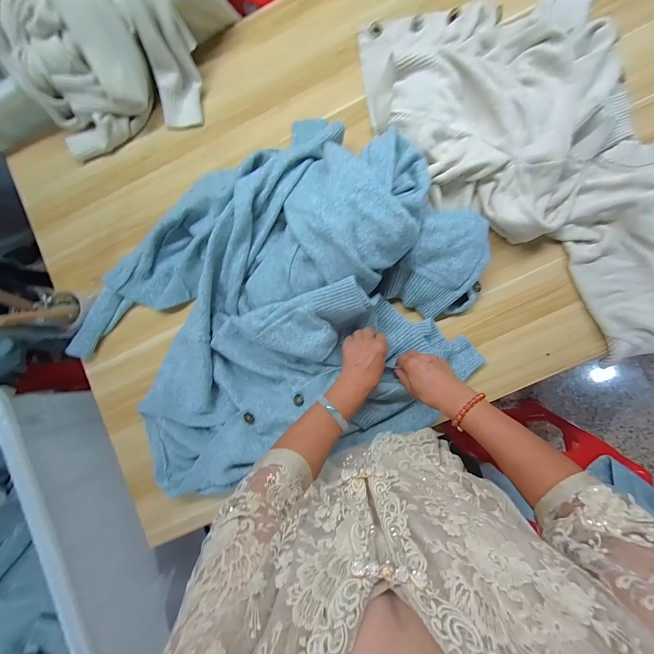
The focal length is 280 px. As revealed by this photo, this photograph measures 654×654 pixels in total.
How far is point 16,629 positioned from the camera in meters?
0.72

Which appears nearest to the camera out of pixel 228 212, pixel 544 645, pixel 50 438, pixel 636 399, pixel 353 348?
pixel 544 645

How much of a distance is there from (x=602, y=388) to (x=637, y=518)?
1.23m

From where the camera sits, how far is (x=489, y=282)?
563mm

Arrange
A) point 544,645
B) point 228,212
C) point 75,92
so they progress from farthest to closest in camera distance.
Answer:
point 75,92 → point 228,212 → point 544,645

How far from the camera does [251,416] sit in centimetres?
53.1

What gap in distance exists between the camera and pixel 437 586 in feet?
0.65

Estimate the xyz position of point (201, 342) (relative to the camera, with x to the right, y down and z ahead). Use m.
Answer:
(-0.238, 0.030, 0.530)

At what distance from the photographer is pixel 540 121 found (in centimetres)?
50.7

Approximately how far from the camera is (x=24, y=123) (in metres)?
0.71

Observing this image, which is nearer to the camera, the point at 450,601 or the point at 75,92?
the point at 450,601

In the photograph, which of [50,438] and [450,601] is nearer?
[450,601]

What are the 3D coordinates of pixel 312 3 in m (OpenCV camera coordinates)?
(-0.032, -0.718, 0.618)

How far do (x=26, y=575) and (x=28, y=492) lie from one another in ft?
1.22

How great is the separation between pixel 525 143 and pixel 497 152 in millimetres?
49

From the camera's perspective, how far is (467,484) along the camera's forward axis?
1.154 ft

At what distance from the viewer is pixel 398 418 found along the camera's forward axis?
541 mm

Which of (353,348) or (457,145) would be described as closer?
(353,348)

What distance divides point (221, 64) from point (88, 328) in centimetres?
65.4

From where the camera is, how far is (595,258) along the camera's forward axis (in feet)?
1.72

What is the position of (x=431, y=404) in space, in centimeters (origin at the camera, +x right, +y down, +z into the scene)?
(15.6, 11.6, 41.8)

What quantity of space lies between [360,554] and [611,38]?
923 millimetres

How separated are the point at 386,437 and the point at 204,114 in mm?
793
